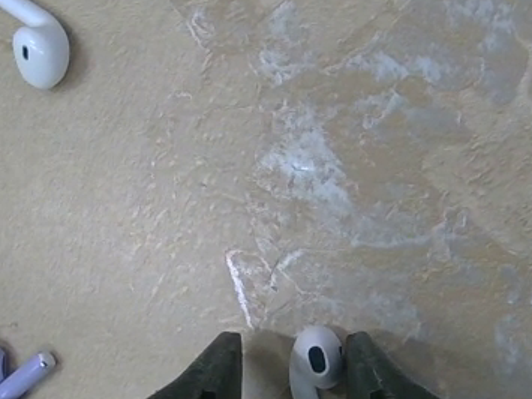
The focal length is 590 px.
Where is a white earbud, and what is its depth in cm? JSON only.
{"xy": [39, 45], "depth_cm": 15.6}
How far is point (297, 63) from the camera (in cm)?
15.5
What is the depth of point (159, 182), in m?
0.162
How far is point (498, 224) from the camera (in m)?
0.147
